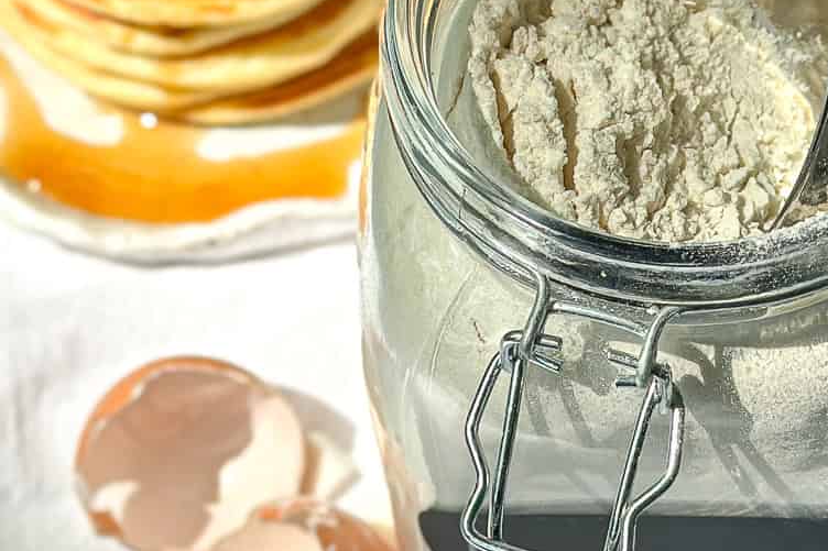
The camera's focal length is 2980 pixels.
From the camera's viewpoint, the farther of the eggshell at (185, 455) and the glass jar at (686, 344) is the eggshell.
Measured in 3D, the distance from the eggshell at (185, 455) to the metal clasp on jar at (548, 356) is one hundred fifty-seven millimetres.
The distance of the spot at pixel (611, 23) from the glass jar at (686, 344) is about fifty-eight millimetres.
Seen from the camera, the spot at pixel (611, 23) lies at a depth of five hundred eight millimetres.
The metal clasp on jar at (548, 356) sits four hundred eighty-two millimetres from the camera.
